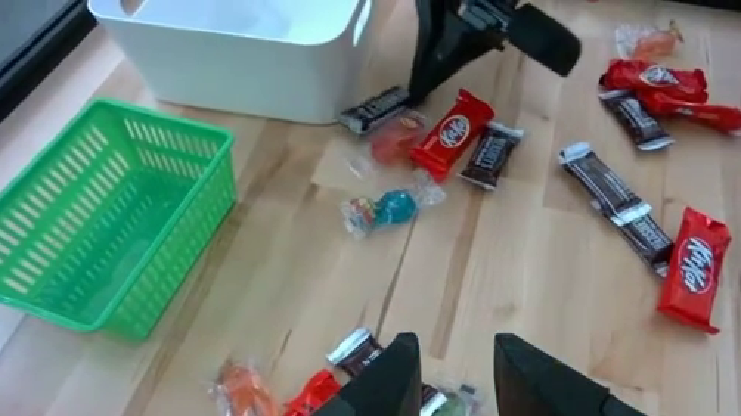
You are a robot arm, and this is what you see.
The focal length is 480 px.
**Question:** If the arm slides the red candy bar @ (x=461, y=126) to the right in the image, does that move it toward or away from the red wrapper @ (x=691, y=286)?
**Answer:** toward

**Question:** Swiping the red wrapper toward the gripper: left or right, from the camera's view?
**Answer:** left

